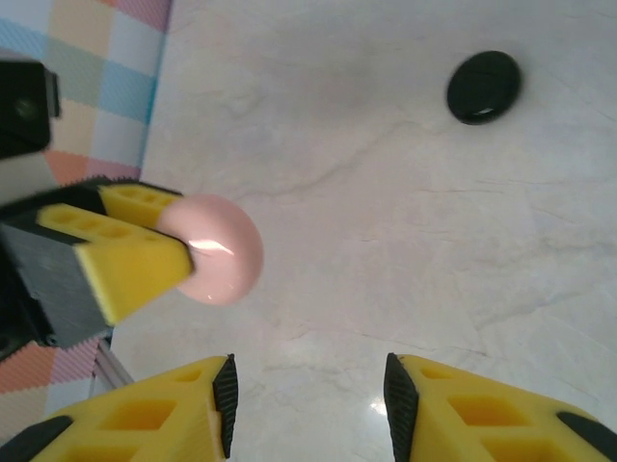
From the lens, the black puck seen at (484, 87) is about 25cm away.
The picture puts the point at (285, 45) at a depth of 43cm.
Judging by eye, the point at (548, 147) is 24cm from the camera.
The depth of the point at (543, 235) is 24cm.
The vector from the point at (78, 269) to the black puck seen at (484, 87) has a length of 26cm.
